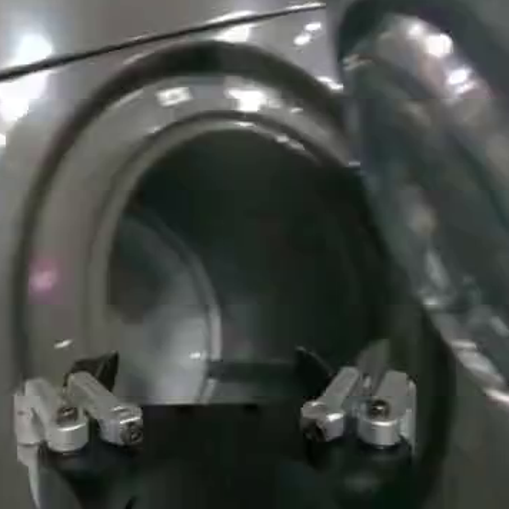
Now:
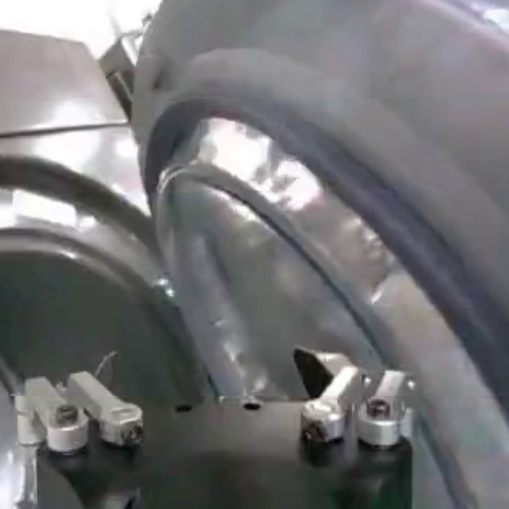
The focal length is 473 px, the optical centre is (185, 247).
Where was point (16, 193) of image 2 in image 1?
[229, 78]
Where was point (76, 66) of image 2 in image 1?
out of view
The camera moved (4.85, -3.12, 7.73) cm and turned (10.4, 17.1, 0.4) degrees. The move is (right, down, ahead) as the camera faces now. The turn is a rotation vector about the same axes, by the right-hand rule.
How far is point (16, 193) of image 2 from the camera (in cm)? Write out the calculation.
Match in image 1: (229, 78)
Lens distortion: small
Without the rotation = (229, 78) rotated by (-10.4, -17.1, -0.4) degrees = (86, 169)
Disparity in x = 86 - 16 = 70 px
Pixels from centre = 86 - 185 = -99 px
Depth = (focal length * move right - pixels from centre * move ahead) / disparity = (473 * 4.85 - (-99) * 7.73) / 70 = (2294.05 - (-765.27)) / 70 = 3059.32 / 70 = 43.7 cm
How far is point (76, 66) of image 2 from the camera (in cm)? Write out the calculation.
Match in image 1: out of view, so can't triangulate
Estimated depth ~ 62.7 cm
